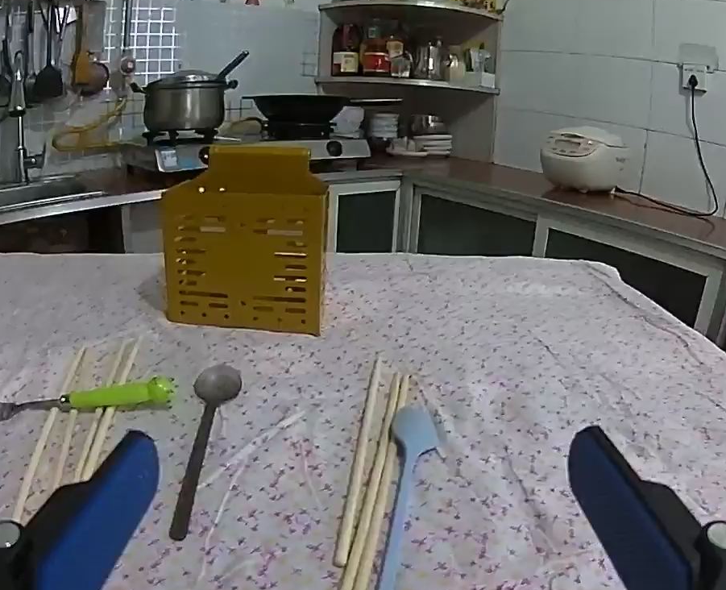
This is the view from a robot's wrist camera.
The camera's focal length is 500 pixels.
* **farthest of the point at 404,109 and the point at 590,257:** The point at 404,109.
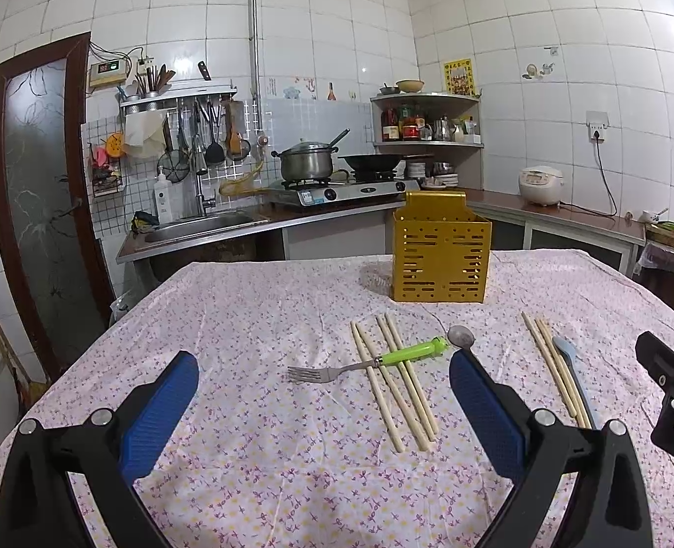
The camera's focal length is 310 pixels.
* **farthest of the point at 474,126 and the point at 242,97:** The point at 474,126.
